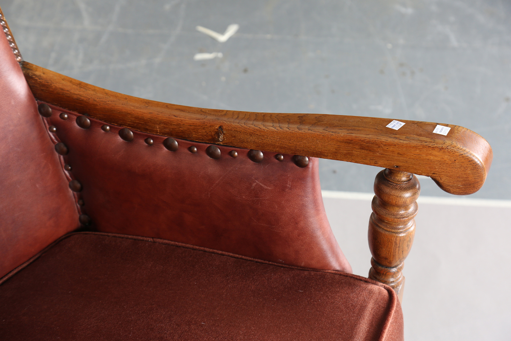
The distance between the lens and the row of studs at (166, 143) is 30.5 inches.
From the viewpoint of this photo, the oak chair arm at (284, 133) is 27.7 inches away.
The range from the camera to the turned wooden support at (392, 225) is 28.9 inches.
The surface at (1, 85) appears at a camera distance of 30.1 inches.
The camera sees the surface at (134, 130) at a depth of 30.9 inches.
